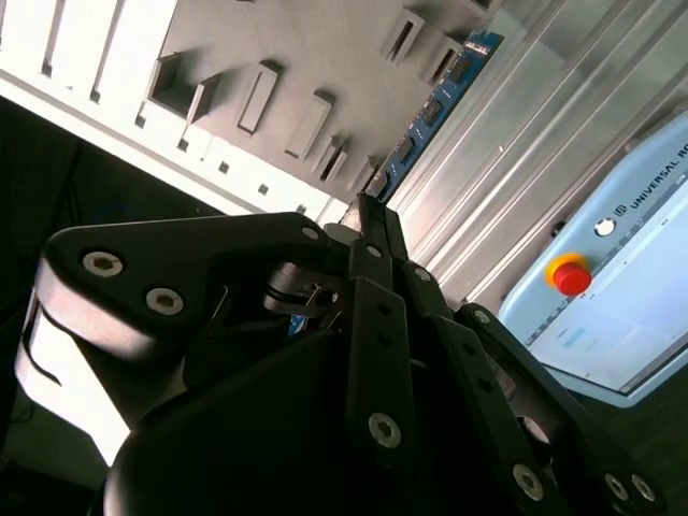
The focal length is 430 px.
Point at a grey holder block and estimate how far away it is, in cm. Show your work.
Position in the image: (261, 85)
Opposite edges: (242, 128), (268, 68)
Apparent size = √((268 - 242)² + (128 - 68)²) = 65 px
Physical size ≈ 5.3 cm
Depth = focal length × physical size / apparent size = 430 × 5.3 / 65 = 35.1 cm
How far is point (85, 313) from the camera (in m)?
0.069
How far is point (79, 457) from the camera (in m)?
1.794
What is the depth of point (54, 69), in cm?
34.8
